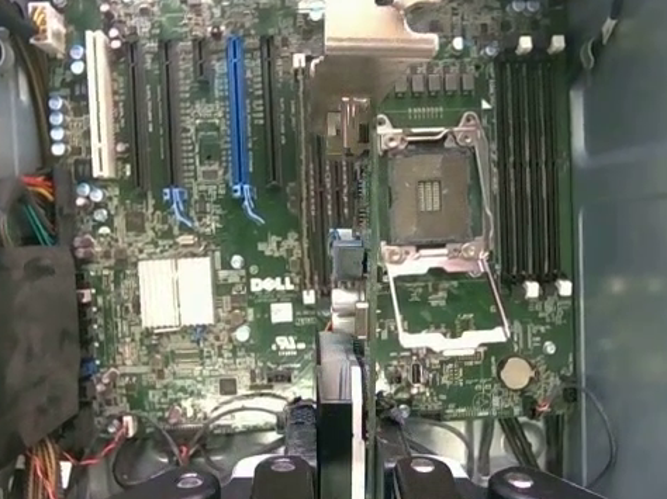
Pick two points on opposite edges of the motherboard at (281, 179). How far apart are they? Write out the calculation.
Physical size ≈ 30.2 cm
Edges: (76, 185), (568, 171)
Size in pixels = sqrt((568 - 76)^2 + (185 - 171)^2) = 492 px
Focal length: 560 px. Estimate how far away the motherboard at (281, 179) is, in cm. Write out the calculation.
Distance = focal length * physical size / size in pixels = 560 * 30.2 / 492 = 34.4 cm
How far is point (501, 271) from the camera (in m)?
0.34
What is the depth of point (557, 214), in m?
0.34
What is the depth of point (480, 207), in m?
0.34
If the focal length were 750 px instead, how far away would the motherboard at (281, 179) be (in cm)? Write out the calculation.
Distance = focal length * physical size / size in pixels = 750 * 30.2 / 492 = 46.0 cm
